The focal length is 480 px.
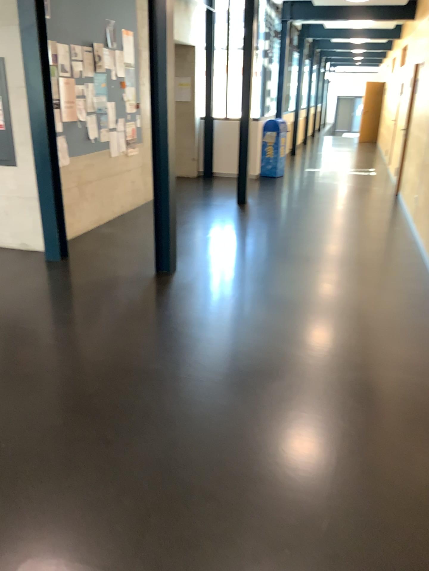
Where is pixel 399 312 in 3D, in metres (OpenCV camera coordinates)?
(1.42, 0.25, 3.65)

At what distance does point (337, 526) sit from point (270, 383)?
3.20 feet

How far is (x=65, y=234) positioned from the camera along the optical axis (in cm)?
466

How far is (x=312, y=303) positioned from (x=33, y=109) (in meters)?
2.96

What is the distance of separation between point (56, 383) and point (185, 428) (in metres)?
0.82

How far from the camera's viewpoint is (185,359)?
9.69ft

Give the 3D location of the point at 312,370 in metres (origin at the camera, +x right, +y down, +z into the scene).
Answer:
(0.59, 0.54, 2.85)

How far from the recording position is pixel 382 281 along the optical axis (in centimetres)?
425

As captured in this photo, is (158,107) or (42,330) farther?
(158,107)

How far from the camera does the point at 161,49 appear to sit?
378cm

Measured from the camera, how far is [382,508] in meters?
1.90

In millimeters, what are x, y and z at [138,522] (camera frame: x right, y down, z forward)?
(-284, 920, 1812)

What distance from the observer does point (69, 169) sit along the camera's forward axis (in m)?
4.84

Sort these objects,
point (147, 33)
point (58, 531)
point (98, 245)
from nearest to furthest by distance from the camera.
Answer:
point (58, 531), point (147, 33), point (98, 245)

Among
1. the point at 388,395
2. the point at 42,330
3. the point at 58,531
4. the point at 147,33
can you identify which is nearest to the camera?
the point at 58,531

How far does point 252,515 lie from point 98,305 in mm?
2182

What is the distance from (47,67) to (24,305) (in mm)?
2085

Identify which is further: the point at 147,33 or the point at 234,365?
the point at 147,33

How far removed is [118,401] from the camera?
252 centimetres

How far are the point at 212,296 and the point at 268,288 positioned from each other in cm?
52

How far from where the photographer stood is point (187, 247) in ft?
16.3

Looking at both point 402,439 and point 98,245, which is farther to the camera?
point 98,245

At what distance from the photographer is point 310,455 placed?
7.13 ft
